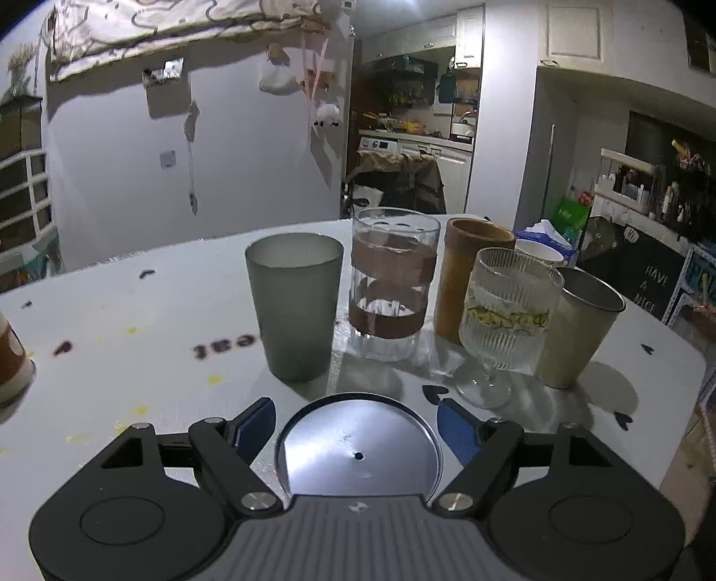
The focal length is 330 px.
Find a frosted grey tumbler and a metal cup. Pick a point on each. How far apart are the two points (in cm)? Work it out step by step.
Frosted grey tumbler: at (293, 309), depth ≈ 24.0 cm
Metal cup: at (577, 326), depth ≈ 24.0 cm
Difference across the image ≈ 23.6 cm
Depth difference = 24.0 - 24.0 = 0.0 cm
Total distance = √(difference across the image² + depth difference²) = √(23.6² + 0.0²) = 23.6 cm
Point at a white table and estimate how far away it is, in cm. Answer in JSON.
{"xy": [134, 358], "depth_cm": 28.5}
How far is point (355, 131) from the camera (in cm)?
297.9
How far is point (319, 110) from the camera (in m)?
1.000
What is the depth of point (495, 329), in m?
0.220
